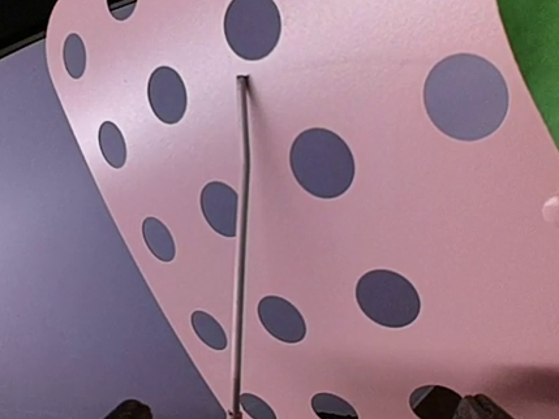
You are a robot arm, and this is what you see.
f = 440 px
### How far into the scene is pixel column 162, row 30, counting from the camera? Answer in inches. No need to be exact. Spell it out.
Five inches.

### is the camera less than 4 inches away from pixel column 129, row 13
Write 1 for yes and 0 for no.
0

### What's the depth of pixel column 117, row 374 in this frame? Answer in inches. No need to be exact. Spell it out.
Twenty-five inches.

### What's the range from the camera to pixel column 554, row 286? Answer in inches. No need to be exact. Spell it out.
Four inches.

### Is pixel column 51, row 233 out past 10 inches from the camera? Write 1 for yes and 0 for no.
1

